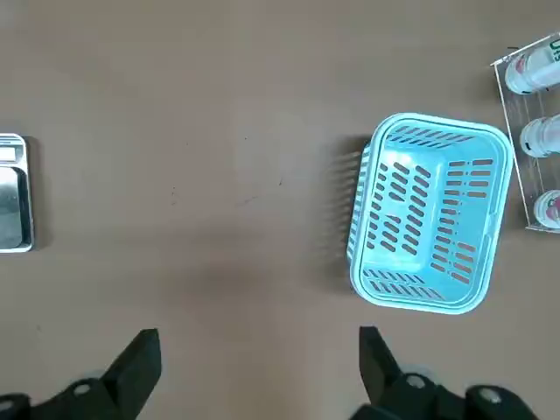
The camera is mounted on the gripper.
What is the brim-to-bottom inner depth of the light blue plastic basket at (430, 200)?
around 6.0 inches

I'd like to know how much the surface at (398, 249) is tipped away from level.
around 1 degree

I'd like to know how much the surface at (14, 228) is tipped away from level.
around 3 degrees

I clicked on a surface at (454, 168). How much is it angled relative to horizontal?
around 85 degrees

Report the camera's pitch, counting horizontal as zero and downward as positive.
around 86 degrees

